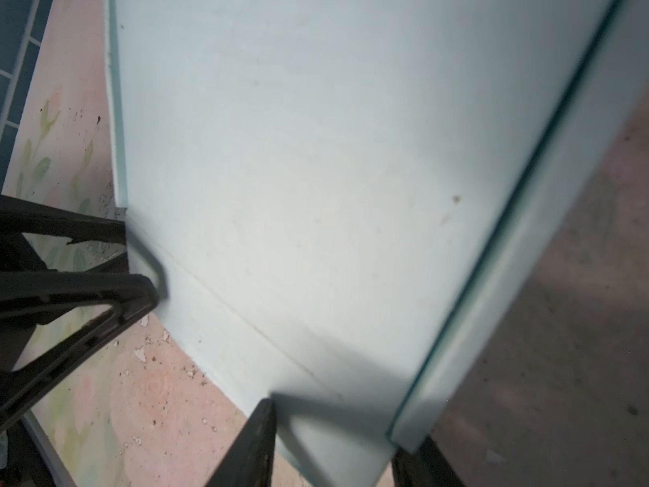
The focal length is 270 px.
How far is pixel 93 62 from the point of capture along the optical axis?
31.7cm

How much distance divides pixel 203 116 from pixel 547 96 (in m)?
0.086

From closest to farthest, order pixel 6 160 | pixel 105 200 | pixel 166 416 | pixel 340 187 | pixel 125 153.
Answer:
pixel 340 187 < pixel 125 153 < pixel 166 416 < pixel 105 200 < pixel 6 160

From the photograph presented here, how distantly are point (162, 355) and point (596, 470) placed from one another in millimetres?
231

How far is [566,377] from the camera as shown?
0.303ft

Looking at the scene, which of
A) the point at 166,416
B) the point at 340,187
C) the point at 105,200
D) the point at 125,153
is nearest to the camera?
the point at 340,187

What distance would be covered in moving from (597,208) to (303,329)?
11.0 centimetres

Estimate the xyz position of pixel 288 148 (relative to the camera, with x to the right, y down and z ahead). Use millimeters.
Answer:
(-9, -22, 69)

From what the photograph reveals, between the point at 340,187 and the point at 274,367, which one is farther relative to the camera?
the point at 274,367

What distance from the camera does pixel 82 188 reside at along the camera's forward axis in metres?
0.286

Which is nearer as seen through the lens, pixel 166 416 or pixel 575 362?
pixel 575 362

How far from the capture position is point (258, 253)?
8.2cm

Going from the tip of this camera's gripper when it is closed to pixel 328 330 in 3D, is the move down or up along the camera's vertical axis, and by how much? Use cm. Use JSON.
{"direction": "up", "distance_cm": 3.2}

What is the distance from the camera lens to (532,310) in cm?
10.0

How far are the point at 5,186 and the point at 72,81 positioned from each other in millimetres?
199

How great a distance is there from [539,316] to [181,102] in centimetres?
14.3

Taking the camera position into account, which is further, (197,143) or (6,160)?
(6,160)

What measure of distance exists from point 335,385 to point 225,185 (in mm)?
64

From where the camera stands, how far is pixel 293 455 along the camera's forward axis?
3.69 inches

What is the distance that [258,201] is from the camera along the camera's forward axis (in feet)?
0.256

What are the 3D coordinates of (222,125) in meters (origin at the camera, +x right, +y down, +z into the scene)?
(-0.030, -0.032, 0.082)

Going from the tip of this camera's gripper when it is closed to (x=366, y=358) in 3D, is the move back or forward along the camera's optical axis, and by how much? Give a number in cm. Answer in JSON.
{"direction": "back", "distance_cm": 2.4}

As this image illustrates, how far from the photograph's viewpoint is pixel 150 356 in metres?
0.200

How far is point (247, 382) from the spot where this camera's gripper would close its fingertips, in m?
0.031

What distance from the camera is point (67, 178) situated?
308 mm

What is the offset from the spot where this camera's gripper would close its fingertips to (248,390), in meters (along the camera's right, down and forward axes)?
(-0.029, -0.003, 0.009)

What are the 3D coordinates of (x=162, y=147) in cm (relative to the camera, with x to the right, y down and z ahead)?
(-6.0, -3.3, 10.4)
